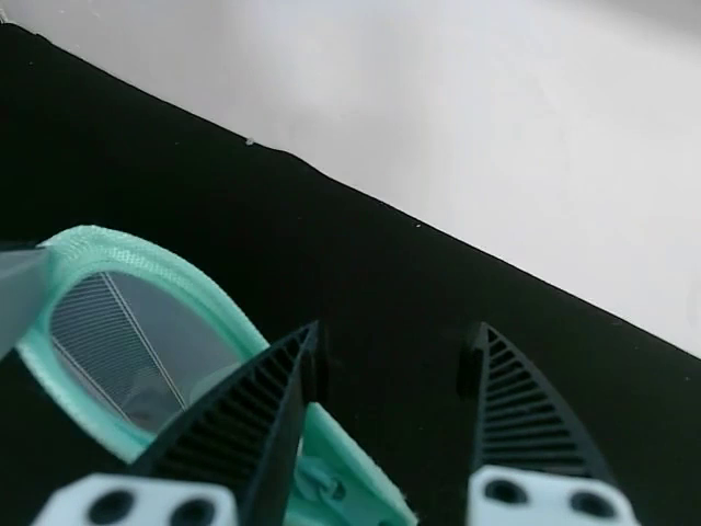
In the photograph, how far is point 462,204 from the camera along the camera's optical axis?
36.2 cm

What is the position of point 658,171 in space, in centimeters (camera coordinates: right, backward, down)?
(17.0, -28.4, -5.2)

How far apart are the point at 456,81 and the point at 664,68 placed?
4.35 inches

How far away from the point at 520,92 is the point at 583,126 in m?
0.041

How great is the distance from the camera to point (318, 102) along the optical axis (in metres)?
0.362

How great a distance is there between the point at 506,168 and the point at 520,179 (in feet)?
0.040

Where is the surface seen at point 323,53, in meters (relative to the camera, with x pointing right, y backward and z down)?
(-0.026, -0.339, -0.143)

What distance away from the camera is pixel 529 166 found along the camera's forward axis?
1.060 feet

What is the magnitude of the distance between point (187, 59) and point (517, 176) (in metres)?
0.269

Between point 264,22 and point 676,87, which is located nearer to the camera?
point 676,87

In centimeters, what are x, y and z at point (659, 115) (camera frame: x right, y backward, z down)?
(15.6, -25.9, -7.7)

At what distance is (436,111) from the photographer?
1.069 ft

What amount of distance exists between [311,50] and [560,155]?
180mm

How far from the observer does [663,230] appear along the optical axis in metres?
0.311

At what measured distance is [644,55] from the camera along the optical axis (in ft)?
0.791

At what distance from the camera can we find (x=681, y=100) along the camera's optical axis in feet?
0.818

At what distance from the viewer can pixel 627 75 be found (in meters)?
0.252

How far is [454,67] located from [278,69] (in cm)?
13.5

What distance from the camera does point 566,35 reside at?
251 mm

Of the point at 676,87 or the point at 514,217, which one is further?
the point at 514,217

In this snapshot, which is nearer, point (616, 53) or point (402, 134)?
point (616, 53)
